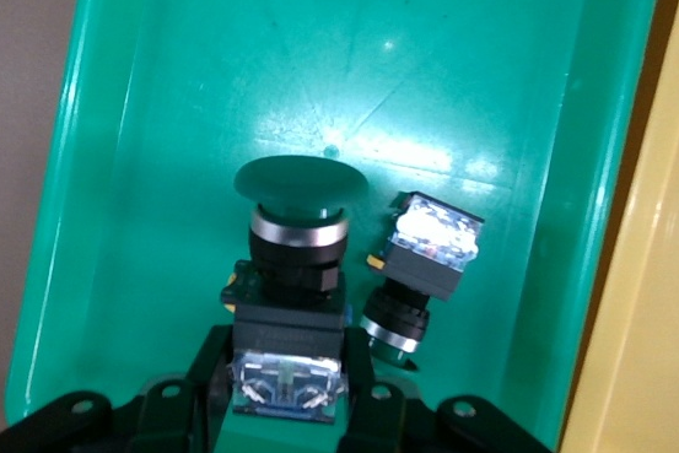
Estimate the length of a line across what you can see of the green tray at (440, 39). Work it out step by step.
Physical span ≈ 25.2 cm
Edge pixels: (55, 140), (616, 166)
Span in the image = √((616 − 55)² + (166 − 140)²) = 562 px
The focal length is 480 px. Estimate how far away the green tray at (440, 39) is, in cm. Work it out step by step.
Depth = focal length × physical span / span in the image = 480 × 25.2 / 562 = 21.5 cm
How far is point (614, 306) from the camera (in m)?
0.206
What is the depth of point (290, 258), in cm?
13.3
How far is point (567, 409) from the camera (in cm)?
21.1
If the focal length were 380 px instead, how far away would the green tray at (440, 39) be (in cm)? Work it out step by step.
Depth = focal length × physical span / span in the image = 380 × 25.2 / 562 = 17.0 cm
